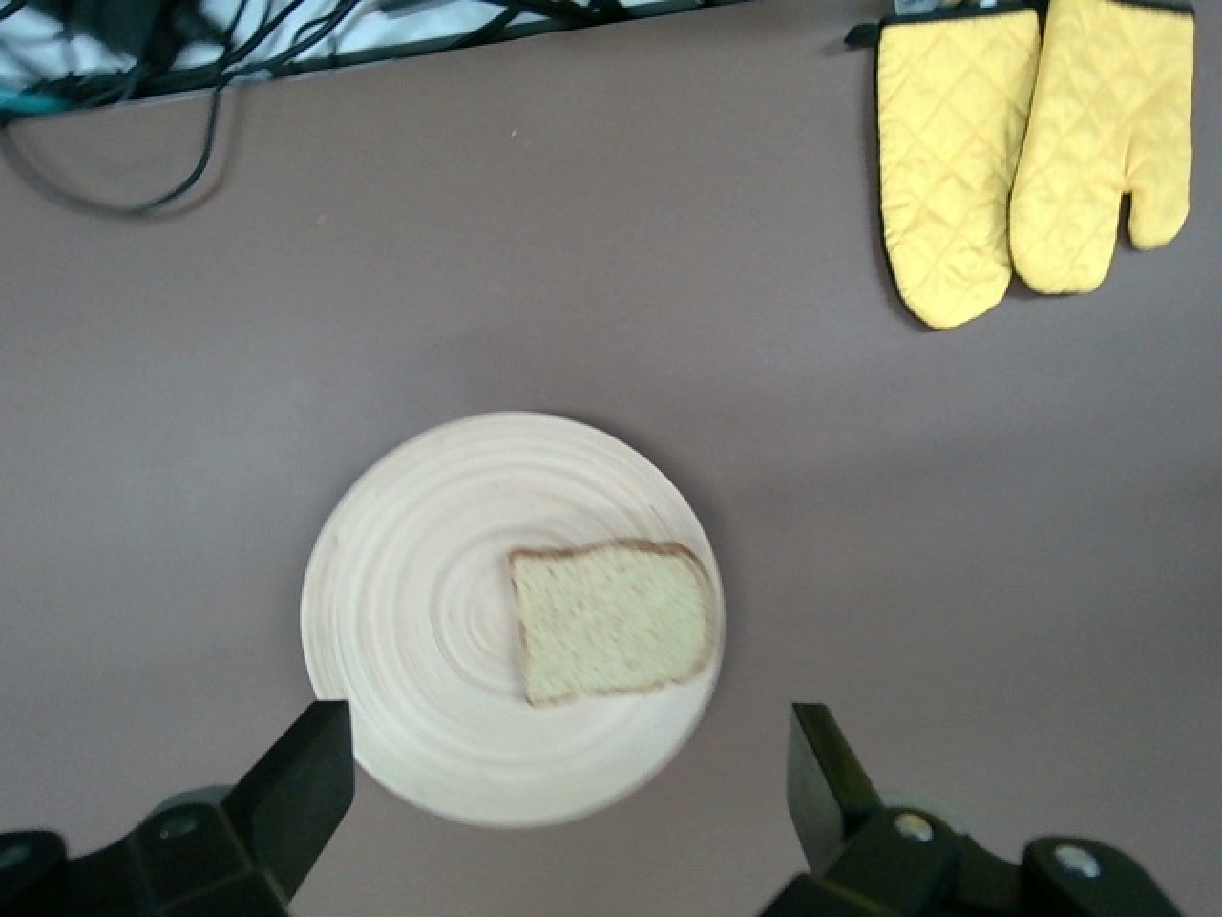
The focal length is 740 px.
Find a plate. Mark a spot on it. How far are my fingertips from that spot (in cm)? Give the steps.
Where the fingertips would meet: pixel (570, 746), depth ≈ 16.4 cm
Plate: pixel (409, 616), depth ≈ 55.5 cm
Forward = object depth - fingertip depth = 55.5 - 16.4 = 39.1 cm
Right of the fingertips ≈ -14.5 cm
Down from the fingertips ≈ 5.0 cm
Total distance = sqrt(forward^2 + right^2 + down^2) = sqrt(39.1^2 + (-14.5)^2 + 5.0^2) = 42.0 cm
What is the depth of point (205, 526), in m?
0.55
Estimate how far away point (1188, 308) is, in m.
0.60
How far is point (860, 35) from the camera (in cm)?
55.3
